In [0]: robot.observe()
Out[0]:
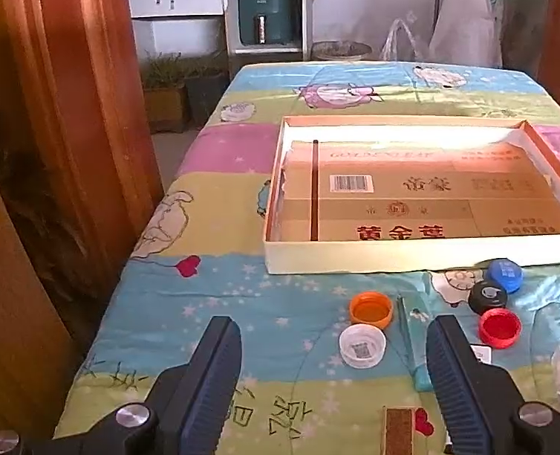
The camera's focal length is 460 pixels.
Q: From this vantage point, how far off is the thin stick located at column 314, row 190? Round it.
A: About 17 inches.
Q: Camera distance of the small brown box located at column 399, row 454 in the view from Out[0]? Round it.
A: About 9 inches.
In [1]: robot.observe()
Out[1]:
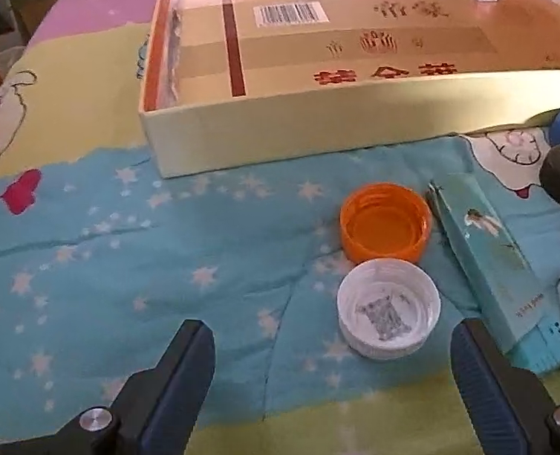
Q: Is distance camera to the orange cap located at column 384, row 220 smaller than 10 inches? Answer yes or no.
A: Yes.
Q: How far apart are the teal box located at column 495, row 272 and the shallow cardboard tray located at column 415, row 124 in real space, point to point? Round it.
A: About 3 inches.
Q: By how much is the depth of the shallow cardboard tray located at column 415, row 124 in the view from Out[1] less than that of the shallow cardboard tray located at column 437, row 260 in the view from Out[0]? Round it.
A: 6 inches.
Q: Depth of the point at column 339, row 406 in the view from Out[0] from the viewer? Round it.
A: About 10 inches.
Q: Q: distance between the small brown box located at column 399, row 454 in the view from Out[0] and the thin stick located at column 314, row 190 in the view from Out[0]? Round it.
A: About 11 inches.
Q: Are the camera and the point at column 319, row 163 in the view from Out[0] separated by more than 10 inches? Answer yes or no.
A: Yes.
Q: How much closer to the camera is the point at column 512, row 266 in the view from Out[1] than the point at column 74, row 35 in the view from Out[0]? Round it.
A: 6 inches.
